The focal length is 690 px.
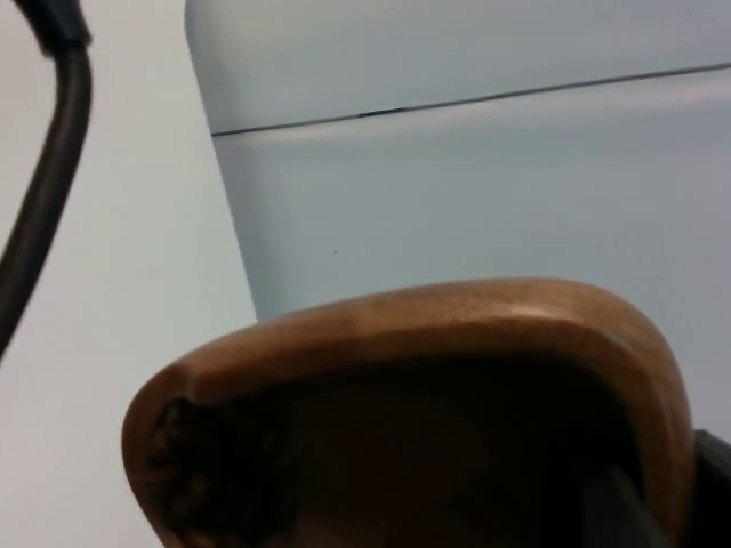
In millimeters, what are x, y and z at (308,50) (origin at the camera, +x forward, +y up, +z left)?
(545, 190, 43)

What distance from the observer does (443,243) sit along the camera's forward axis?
570mm

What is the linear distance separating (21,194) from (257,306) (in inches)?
11.10

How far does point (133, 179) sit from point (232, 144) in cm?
13.1

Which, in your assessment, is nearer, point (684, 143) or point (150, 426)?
point (150, 426)

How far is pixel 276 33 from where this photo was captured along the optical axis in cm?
55.0

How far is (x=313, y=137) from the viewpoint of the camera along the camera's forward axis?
57.6 cm

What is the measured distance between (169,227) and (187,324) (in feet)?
0.26

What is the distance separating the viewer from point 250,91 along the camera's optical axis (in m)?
0.58

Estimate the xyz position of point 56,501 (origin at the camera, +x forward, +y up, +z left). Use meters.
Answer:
(0.442, -0.131, 0.194)

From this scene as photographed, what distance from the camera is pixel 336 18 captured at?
0.53 meters

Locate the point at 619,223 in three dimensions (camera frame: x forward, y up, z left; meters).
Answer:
(0.519, 0.053, -0.189)

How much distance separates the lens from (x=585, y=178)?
515 mm

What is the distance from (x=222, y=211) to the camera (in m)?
0.59

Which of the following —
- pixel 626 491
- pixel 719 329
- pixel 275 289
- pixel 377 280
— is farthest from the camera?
pixel 275 289

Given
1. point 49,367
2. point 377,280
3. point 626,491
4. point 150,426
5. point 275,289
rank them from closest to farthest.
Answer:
1. point 626,491
2. point 150,426
3. point 49,367
4. point 377,280
5. point 275,289

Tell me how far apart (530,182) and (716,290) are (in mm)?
157

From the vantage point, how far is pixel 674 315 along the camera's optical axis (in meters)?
0.53

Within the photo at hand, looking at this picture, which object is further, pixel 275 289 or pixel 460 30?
pixel 275 289

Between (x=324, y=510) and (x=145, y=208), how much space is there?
42.3 centimetres

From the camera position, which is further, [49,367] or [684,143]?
[684,143]

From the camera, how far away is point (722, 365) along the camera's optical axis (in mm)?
539

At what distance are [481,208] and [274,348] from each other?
453mm
